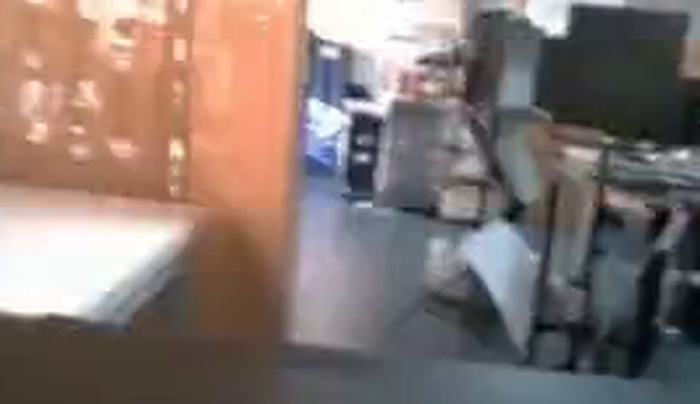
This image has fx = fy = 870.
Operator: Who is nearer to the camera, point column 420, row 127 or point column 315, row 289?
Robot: Of point column 315, row 289 and point column 420, row 127, the one nearer the lens is point column 315, row 289.
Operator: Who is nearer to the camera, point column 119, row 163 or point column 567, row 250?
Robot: Of point column 567, row 250 and point column 119, row 163, the one nearer the lens is point column 119, row 163.
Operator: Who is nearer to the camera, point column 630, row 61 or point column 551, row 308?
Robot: Of point column 551, row 308 and point column 630, row 61, the one nearer the lens is point column 630, row 61.
